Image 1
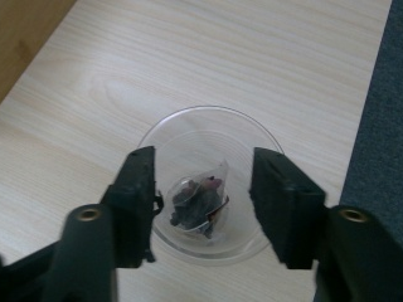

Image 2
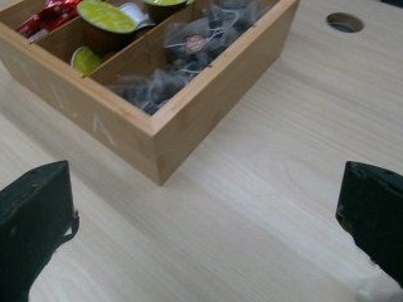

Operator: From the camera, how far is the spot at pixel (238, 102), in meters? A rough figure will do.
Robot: Roughly 0.30 metres from the viewpoint.
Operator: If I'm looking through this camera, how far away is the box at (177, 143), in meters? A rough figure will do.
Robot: Somewhere near 0.22 metres.
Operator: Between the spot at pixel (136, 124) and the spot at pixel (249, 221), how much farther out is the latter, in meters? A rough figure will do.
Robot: About 0.05 metres further away.
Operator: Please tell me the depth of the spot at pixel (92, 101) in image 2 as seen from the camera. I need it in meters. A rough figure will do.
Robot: It's 0.20 metres away.
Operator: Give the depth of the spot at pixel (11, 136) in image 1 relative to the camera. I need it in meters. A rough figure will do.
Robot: Its depth is about 0.21 metres.
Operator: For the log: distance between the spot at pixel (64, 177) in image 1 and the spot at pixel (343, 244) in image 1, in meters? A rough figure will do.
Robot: About 0.20 metres.
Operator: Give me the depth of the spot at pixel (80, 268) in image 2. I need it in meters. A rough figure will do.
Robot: Depth: 0.20 metres.
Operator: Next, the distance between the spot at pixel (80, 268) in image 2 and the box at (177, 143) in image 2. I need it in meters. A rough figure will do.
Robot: approx 0.12 metres
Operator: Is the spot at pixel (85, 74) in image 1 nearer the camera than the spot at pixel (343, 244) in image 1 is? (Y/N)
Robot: N
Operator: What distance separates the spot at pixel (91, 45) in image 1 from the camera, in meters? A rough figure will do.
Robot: Estimated at 0.25 metres.
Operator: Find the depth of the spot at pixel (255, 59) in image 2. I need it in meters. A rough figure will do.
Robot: Its depth is about 0.27 metres.
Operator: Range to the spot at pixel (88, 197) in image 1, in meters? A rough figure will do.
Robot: Looks like 0.20 metres.
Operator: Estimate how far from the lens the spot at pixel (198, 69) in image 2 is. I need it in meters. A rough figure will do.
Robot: Approximately 0.26 metres.
